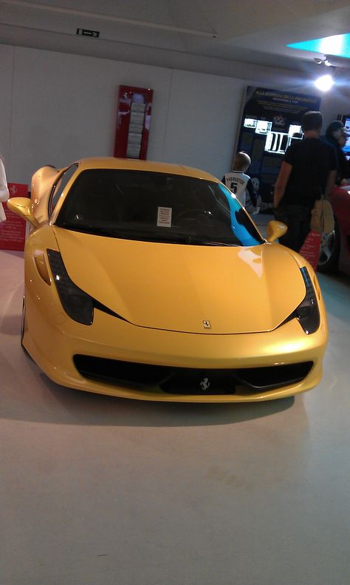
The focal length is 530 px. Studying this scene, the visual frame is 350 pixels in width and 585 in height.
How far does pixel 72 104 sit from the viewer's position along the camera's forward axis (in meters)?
8.15

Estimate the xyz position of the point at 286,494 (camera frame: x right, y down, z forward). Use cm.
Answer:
(44, 80, 211)

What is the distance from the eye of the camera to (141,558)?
5.55 ft

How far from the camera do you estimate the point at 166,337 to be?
2.36 metres

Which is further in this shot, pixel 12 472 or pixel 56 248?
pixel 56 248

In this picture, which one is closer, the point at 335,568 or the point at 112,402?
the point at 335,568

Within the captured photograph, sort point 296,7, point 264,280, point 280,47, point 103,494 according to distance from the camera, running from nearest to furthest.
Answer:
point 103,494 < point 264,280 < point 296,7 < point 280,47

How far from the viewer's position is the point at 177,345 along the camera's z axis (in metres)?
2.34

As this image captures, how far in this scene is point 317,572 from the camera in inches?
67.9

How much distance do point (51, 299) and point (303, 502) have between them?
1.39 meters

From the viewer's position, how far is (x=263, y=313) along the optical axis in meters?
2.60

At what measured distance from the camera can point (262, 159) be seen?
903 centimetres

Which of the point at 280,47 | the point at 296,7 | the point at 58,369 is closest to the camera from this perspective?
the point at 58,369

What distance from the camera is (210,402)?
2477 mm

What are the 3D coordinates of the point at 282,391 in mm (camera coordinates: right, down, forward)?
(518, 477, 2572)

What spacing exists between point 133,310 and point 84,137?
21.4 ft

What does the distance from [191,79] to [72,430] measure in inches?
288

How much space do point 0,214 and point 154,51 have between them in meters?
5.33

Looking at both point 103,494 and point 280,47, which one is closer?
point 103,494

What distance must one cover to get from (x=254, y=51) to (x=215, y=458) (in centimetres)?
720

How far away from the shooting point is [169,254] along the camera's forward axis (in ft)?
9.66

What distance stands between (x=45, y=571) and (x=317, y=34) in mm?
5679

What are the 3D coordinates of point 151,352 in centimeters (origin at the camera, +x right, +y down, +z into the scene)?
(-10, 26, 231)
